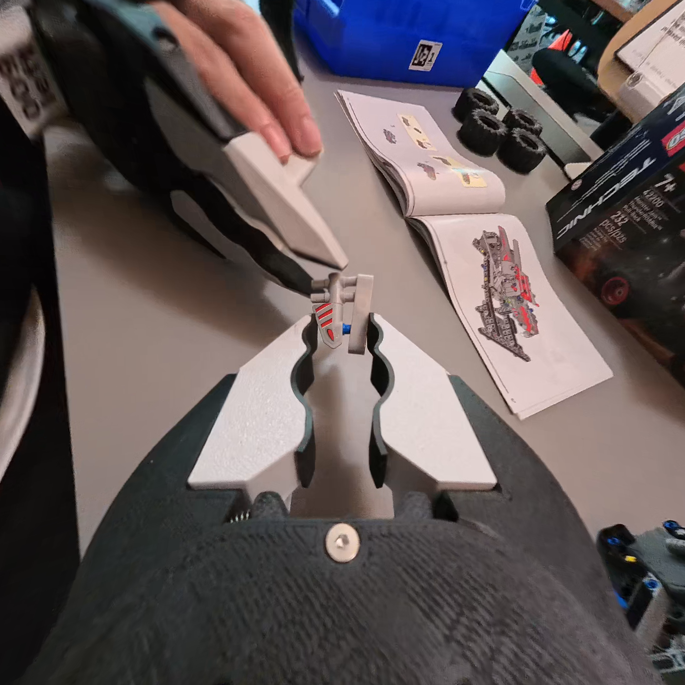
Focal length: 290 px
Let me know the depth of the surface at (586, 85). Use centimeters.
154.6 cm.
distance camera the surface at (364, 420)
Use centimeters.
17.1 cm.
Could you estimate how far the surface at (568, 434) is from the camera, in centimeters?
21.0 cm.
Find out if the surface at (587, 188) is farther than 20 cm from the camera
Yes.
